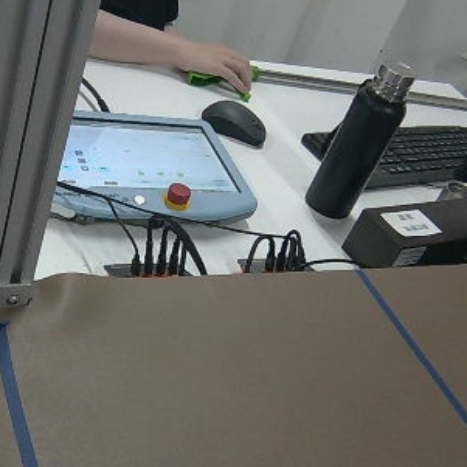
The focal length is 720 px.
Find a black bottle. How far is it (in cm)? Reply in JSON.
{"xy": [357, 145], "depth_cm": 97.7}
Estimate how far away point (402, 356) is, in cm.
69.1
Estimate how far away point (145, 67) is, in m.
1.24
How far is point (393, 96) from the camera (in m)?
0.94
